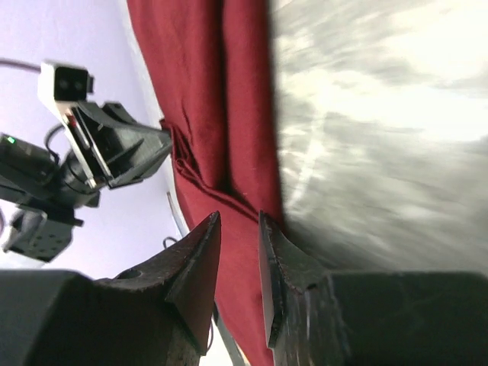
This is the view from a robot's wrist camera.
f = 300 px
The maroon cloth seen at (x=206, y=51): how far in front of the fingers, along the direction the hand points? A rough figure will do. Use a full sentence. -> The gripper's remaining advance to be level with the maroon cloth seen at (x=206, y=51) is 5 centimeters.
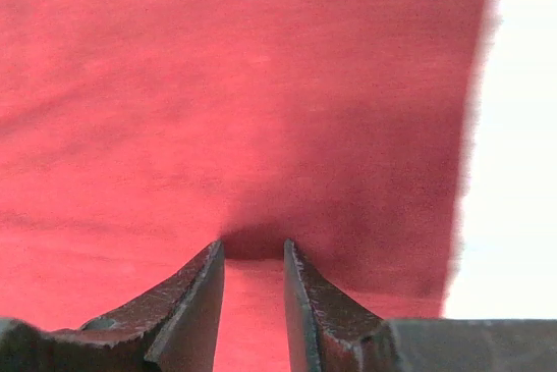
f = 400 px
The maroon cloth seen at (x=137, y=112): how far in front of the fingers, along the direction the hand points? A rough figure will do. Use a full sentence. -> The gripper's remaining advance to be level with the maroon cloth seen at (x=137, y=112) is 3 centimeters.
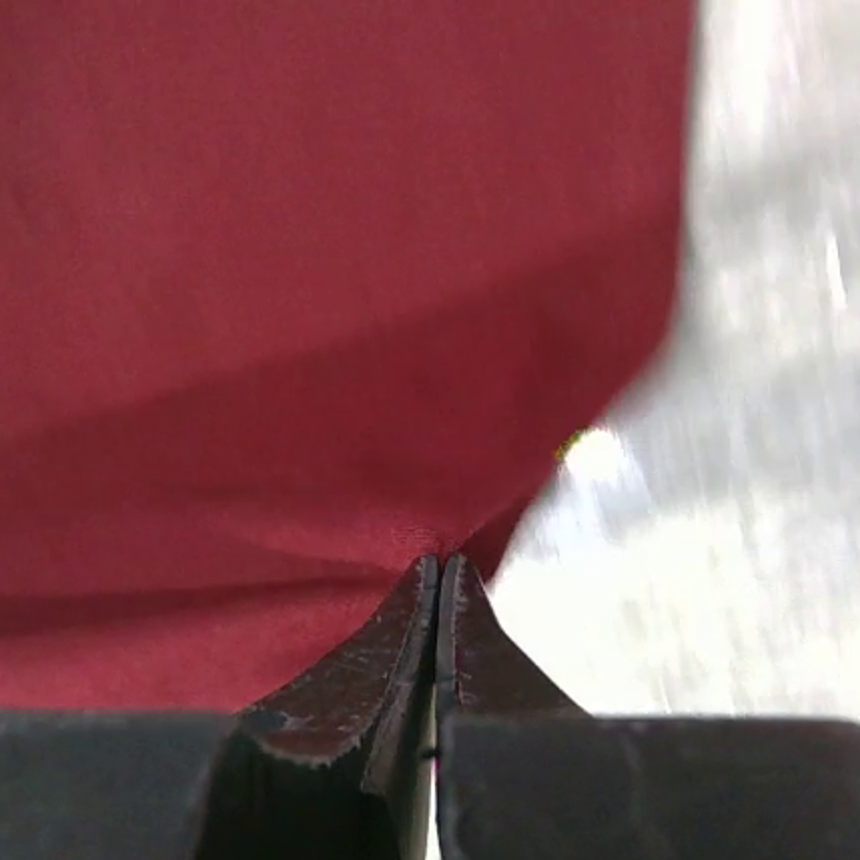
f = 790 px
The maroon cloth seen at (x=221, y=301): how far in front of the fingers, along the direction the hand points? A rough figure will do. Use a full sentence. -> The gripper's remaining advance to be level with the maroon cloth seen at (x=221, y=301) is 15 centimeters.
